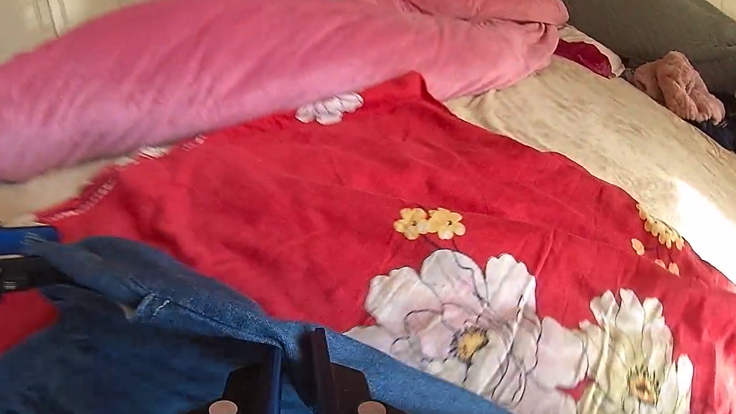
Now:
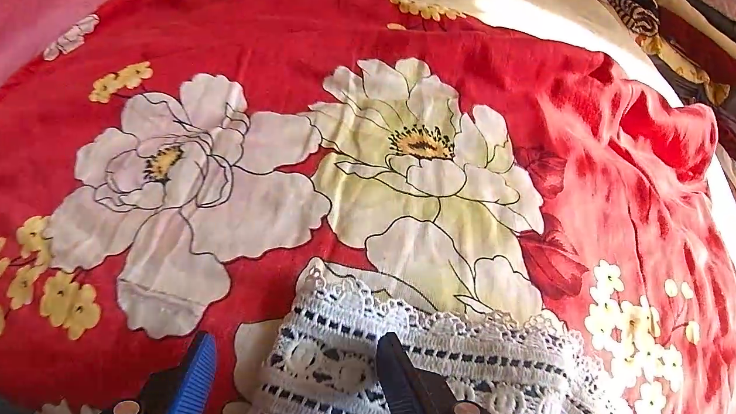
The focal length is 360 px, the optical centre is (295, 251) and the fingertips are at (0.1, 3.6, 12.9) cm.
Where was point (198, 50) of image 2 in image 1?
[497, 217]
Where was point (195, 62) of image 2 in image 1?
[500, 238]
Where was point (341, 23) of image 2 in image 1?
[601, 226]
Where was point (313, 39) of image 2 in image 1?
[594, 252]
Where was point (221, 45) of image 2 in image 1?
[518, 223]
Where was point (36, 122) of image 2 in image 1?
[317, 213]
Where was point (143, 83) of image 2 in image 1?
[454, 239]
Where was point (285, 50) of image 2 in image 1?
[573, 256]
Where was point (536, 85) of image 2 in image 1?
[719, 338]
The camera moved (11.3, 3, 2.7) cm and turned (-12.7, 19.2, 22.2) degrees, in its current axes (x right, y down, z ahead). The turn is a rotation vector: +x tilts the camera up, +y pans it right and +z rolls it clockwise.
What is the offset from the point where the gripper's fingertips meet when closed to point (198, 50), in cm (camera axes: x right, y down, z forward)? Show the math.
Same point in image 1: (497, 217)
Lens distortion: too large to triangulate
Depth by eye: about 22.4 cm
Right of the camera: about -7.1 cm
Down from the camera: about -14.5 cm
From the fingertips = (right, down, depth) - fingertips = (-7.1, -14.5, 22.4) - (0.1, 3.6, 12.9) = (-7.2, -18.1, 9.5) cm
Between the fingers? no
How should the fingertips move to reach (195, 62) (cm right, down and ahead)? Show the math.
Same point in image 1: (500, 238)
Lens distortion: too large to triangulate
Depth by eye: about 21.9 cm
Right of the camera: about -7.0 cm
Down from the camera: about -13.1 cm
From the fingertips = (right, down, depth) - fingertips = (-7.0, -13.1, 21.9) - (0.1, 3.6, 12.9) = (-7.1, -16.7, 9.0) cm
Between the fingers? no
